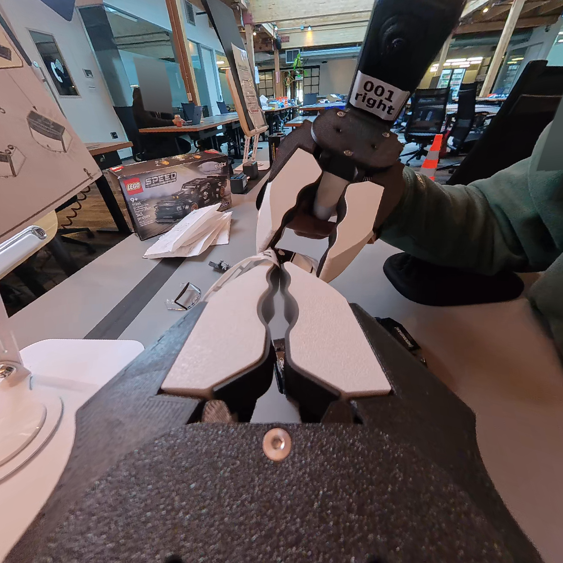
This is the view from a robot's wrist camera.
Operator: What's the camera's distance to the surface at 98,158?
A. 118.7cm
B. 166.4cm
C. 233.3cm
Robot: B.
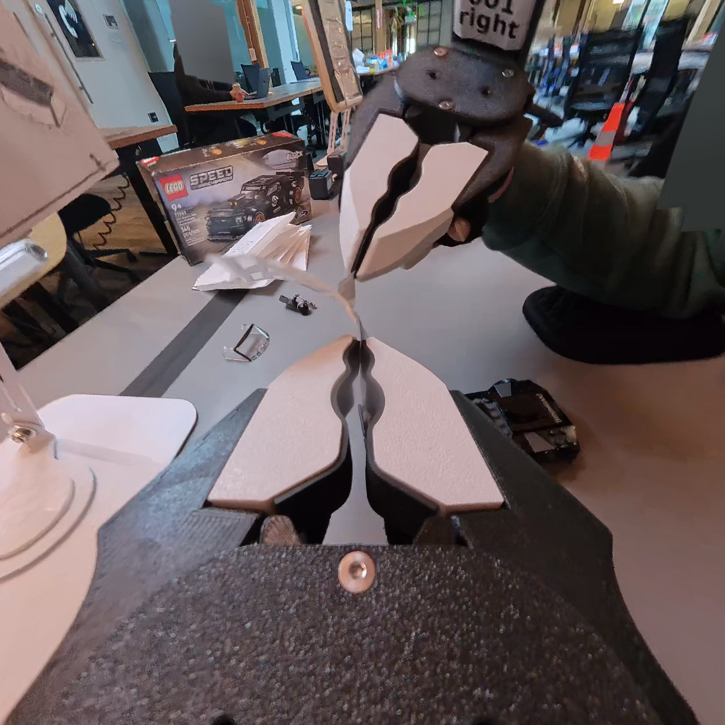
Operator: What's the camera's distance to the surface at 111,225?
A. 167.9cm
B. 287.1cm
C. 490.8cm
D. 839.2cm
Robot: B.
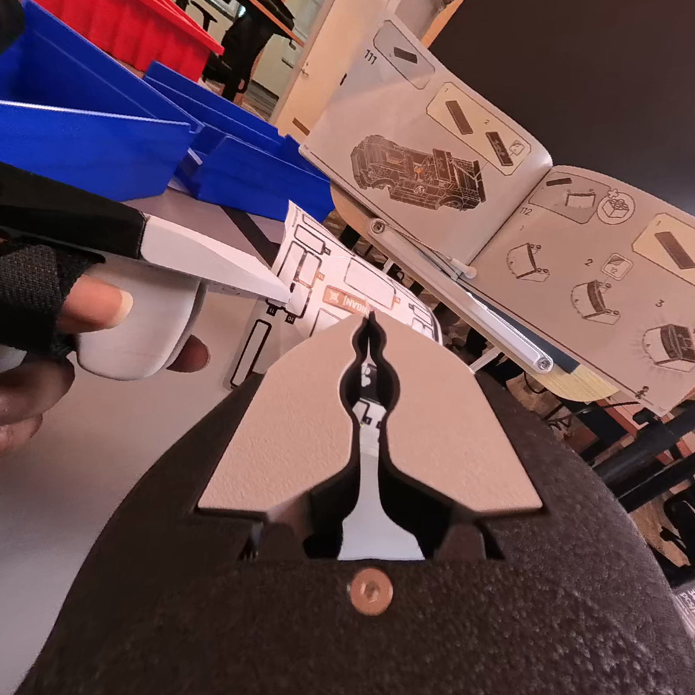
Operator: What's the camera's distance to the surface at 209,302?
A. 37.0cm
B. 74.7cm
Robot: A.
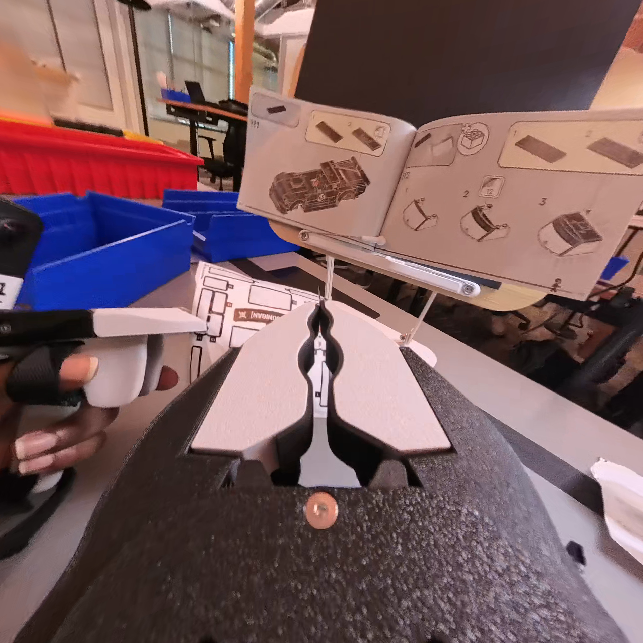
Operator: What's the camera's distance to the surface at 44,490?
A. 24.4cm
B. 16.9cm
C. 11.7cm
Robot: B.
